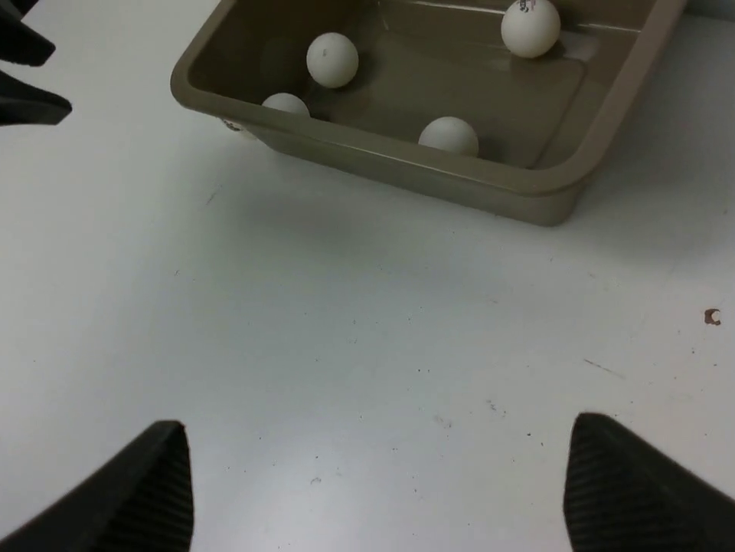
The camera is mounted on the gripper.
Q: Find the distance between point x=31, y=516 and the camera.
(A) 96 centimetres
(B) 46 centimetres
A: B
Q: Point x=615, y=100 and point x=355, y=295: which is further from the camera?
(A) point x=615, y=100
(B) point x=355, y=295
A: B
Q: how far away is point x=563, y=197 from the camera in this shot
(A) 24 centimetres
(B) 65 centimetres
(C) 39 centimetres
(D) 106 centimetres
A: C
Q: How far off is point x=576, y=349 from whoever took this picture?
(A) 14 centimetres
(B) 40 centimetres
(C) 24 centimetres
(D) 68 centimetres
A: B
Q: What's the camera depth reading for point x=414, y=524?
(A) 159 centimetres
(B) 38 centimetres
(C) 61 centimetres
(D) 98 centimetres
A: B
